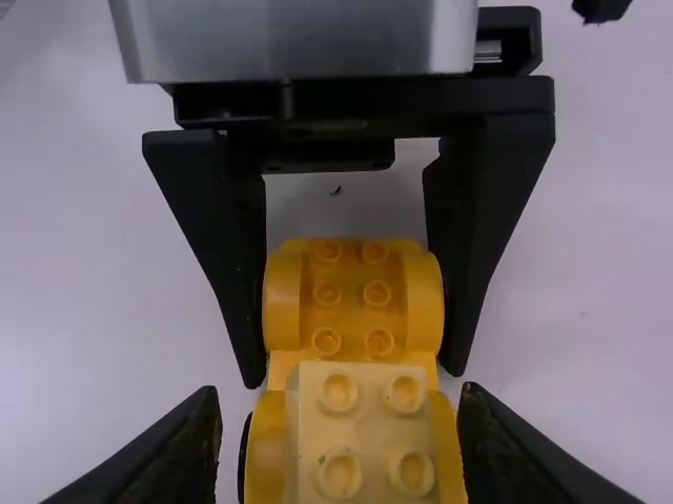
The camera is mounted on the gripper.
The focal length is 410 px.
Weighing the pale block seen at [364, 429] against the spot at pixel [585, 312] for camera distance, the nearer is the pale block seen at [364, 429].
The direct distance between the pale block seen at [364, 429] and the spot at pixel [251, 443] works out to 0.03 m.
Checking the spot at pixel [251, 443] against the spot at pixel [589, 383], the one with less depth is the spot at pixel [251, 443].
Between the spot at pixel [617, 453] and the spot at pixel [625, 171], the one lying at greater depth is the spot at pixel [625, 171].
The spot at pixel [570, 422] appears at a camera distance of 0.13 m.
